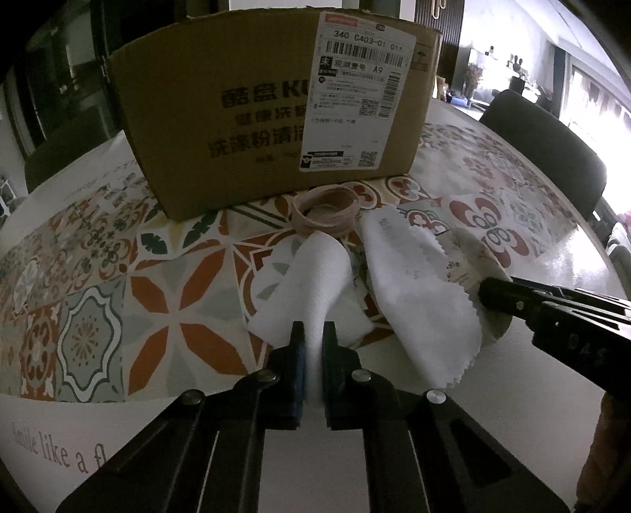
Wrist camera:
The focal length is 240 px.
The spot at (244, 371) closer than 5 centimeters to the lens?
No
Measure the spot at (363, 138) to the spot at (212, 72), straight line. (in cm) No need to be exact. Number only.
12
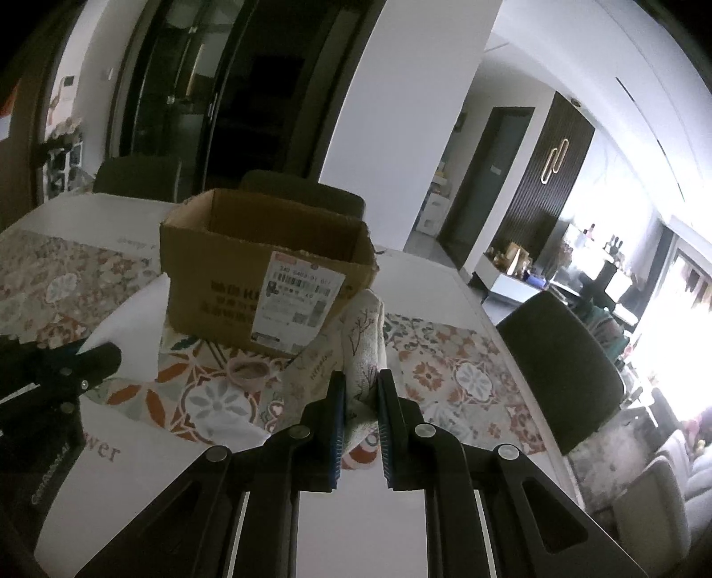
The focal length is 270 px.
The spot at (260, 318) closer than 10 centimeters to the lens?
No
Measure the spot at (260, 318) to the spot at (493, 239), straight line. (in cm) No need to be exact. Number only.
268
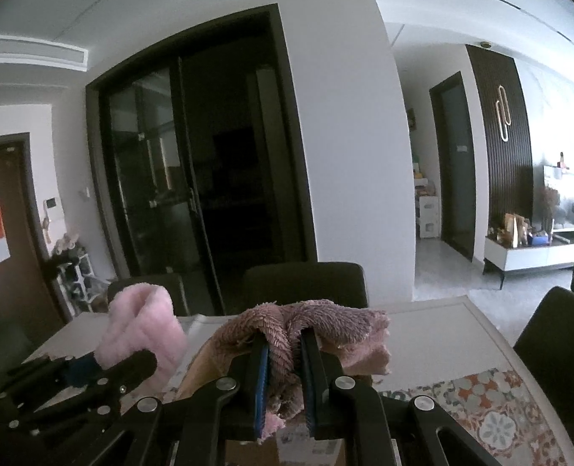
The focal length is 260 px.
The spot at (365, 92) closer than 70 centimeters to the lens?
No
Measure the spot at (365, 92) to the spot at (184, 162), straight line. (in cm) No need to be exact. Number only.
119
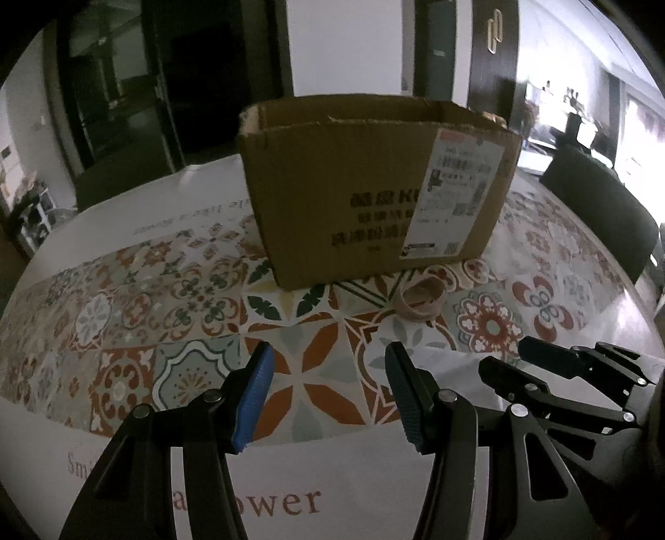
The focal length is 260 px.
The spot at (426, 161) closer than 7 centimeters to the lens?
No
Measure the spot at (331, 276) to the spot at (426, 161), straight line. (in cm) No need to be exact. Number only.
13
